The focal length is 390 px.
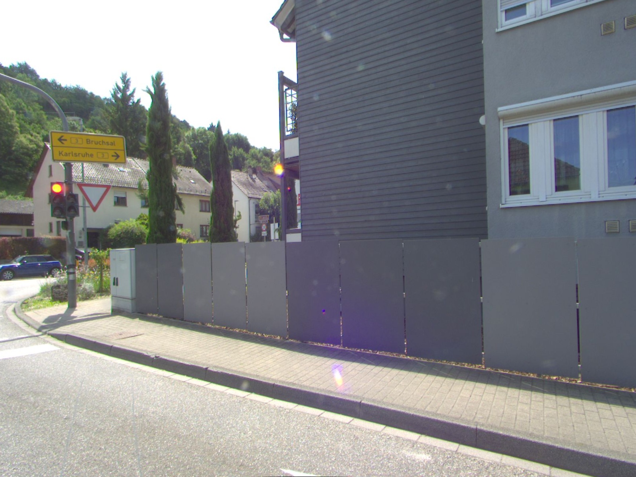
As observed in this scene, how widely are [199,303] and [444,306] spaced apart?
4.37 meters

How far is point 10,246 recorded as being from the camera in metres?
24.9

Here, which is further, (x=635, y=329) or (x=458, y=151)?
(x=458, y=151)

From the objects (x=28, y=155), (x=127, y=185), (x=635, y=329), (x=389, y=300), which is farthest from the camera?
(x=28, y=155)

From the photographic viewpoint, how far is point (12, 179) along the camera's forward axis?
56.9m

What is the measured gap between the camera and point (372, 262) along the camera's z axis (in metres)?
5.17

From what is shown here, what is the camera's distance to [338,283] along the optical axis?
17.7ft

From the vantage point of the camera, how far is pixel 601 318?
397 cm

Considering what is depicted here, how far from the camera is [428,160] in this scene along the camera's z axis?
313 inches

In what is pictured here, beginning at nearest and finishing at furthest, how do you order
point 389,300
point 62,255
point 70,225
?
1. point 389,300
2. point 62,255
3. point 70,225

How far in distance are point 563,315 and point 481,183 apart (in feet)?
12.6

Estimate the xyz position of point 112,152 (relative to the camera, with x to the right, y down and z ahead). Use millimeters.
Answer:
(-5603, -2251, 10452)

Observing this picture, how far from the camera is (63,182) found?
35113 mm

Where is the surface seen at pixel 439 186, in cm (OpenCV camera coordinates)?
(241, -99, 789)

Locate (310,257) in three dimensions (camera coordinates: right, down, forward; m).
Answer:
(-0.11, 0.27, 5.65)

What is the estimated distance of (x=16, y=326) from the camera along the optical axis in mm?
7666

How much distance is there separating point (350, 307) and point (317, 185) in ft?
15.0

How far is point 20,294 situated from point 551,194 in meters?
15.8

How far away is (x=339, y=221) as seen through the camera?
908 cm

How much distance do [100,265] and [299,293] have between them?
398 inches

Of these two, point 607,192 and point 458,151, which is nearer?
point 607,192

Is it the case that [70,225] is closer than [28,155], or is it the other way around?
[70,225]

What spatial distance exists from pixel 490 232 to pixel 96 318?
7.68 metres
